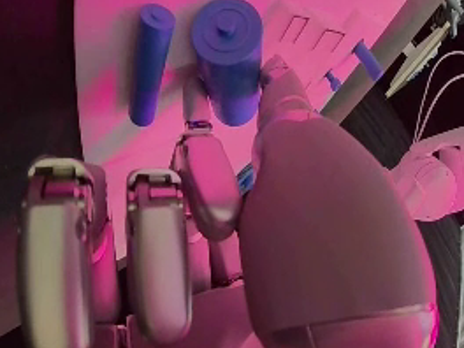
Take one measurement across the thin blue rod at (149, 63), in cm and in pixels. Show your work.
Real size ≈ 4.8 cm
Edges: (139, 125), (159, 6)
Size in pixels = sqrt((159 - 139)^2 + (125 - 6)^2) = 121 px
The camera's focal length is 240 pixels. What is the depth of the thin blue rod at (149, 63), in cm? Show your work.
Distance from the camera = focal length * real size / size in pixels = 240 * 4.8 / 121 = 9.5 cm
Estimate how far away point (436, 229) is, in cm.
181.8
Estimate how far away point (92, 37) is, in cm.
7.9
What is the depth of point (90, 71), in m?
0.088
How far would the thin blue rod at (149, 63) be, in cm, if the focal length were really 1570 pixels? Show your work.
Distance from the camera = focal length * real size / size in pixels = 1570 * 4.8 / 121 = 62.3 cm
